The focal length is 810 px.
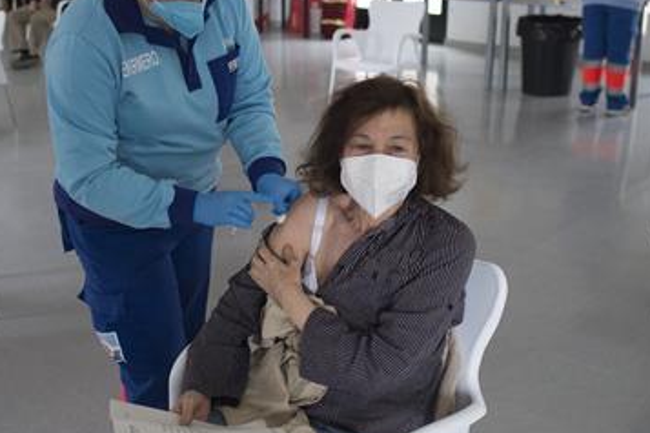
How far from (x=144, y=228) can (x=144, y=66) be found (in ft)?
1.06

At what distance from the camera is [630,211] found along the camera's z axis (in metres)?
4.05

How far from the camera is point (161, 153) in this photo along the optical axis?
1.68m

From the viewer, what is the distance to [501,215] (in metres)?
3.99

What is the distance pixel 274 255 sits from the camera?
5.03ft

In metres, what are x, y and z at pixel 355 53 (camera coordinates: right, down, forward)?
(0.23, -1.23, 6.14)

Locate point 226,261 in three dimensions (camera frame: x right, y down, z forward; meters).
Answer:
(-0.42, 0.19, 3.45)

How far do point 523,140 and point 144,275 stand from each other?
13.0 feet

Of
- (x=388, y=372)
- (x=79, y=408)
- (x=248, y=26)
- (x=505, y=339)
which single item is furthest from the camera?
(x=505, y=339)

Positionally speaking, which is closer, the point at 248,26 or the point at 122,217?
the point at 122,217

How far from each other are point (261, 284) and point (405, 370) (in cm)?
30

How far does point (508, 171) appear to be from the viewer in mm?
4640

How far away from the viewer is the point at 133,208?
1537 millimetres

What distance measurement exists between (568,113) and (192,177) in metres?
4.71

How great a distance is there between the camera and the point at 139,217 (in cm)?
156

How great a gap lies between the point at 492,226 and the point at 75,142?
266 centimetres

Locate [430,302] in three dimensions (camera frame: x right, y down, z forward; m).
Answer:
(0.18, 0.15, 1.44)

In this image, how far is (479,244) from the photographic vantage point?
3.64m

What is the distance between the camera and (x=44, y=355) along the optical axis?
8.82 feet

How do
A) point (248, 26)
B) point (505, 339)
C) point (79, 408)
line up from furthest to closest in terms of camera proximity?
point (505, 339)
point (79, 408)
point (248, 26)

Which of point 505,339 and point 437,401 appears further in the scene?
point 505,339

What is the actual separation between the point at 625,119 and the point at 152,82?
16.1 ft

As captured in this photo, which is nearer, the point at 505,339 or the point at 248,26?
the point at 248,26
